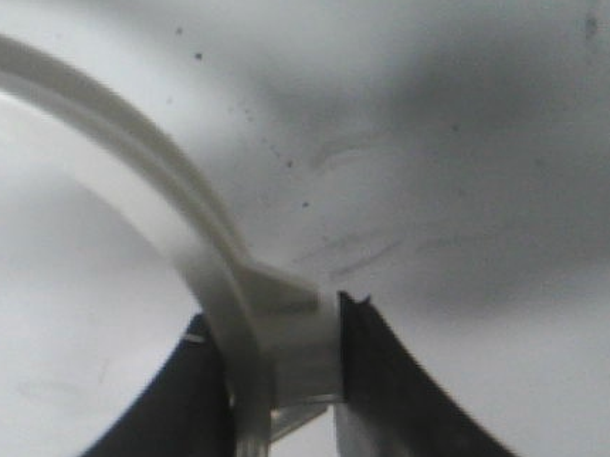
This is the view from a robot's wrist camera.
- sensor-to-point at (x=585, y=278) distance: 167mm
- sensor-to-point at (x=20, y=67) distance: 95mm
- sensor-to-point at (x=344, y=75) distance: 139mm
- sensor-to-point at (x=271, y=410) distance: 108mm
